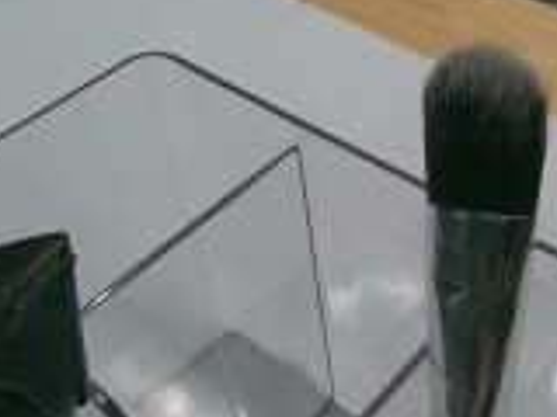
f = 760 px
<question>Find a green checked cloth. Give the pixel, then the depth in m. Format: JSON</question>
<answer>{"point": null, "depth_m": null}</answer>
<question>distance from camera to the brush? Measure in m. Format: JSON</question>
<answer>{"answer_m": 0.108}</answer>
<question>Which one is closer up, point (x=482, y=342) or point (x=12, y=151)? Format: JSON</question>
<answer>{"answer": "point (x=482, y=342)"}</answer>
